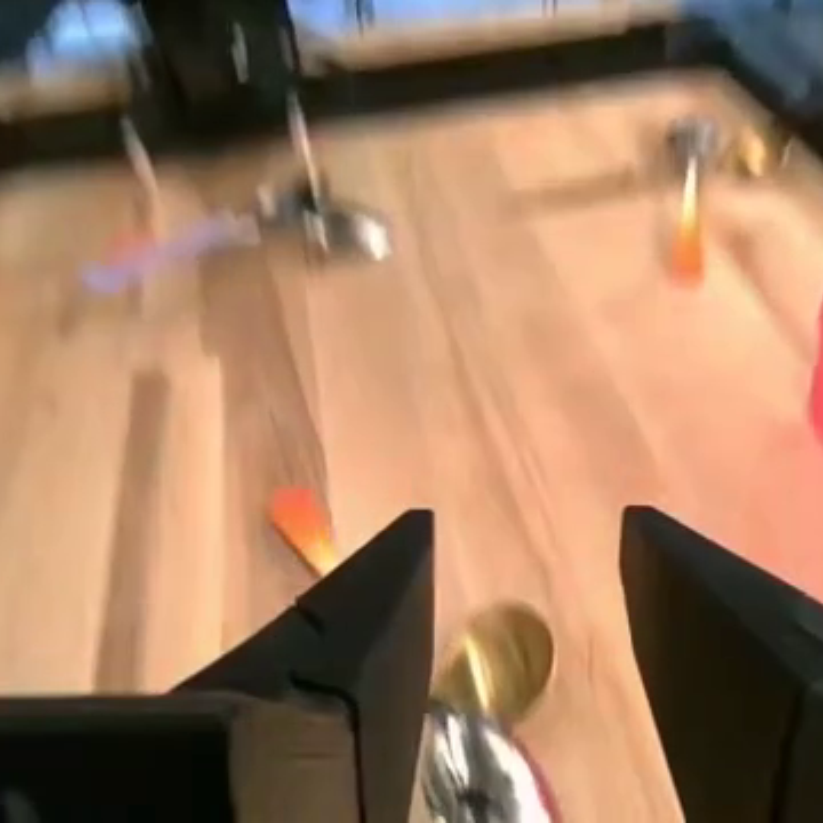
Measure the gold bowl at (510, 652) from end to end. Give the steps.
Real size ≈ 3.7 cm
Opposite edges: (475, 711), (527, 607)
Size in pixels = sqrt((527 - 475)^2 + (711 - 607)^2) = 116 px
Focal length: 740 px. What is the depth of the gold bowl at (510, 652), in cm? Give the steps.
Distance = focal length * real size / size in pixels = 740 * 3.7 / 116 = 23.6 cm
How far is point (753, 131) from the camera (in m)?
0.488
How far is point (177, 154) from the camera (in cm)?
51.1
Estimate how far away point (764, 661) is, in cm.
6.5
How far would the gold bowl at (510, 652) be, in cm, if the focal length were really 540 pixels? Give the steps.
Distance = focal length * real size / size in pixels = 540 * 3.7 / 116 = 17.2 cm
